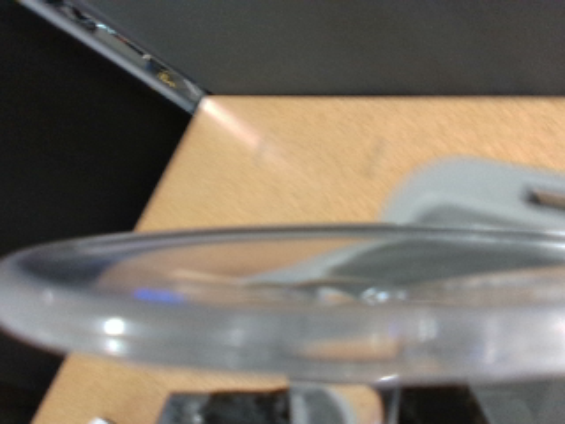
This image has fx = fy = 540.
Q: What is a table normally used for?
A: A table is normally used for holding things on a flat, raised surface.
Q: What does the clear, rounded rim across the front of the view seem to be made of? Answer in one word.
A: Plastic
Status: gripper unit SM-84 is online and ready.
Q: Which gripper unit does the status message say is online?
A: Unit SM-84
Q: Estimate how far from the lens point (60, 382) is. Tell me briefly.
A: Somewhere near 26.2 in.
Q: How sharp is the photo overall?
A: Blurry and out of focus
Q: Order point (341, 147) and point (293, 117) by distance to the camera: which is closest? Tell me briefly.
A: Point (341, 147), by the look of it.
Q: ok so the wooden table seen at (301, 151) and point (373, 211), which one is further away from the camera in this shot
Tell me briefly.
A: Farther: the wooden table seen at (301, 151)
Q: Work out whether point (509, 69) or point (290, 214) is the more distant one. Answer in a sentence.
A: Point (290, 214) sits farther back.
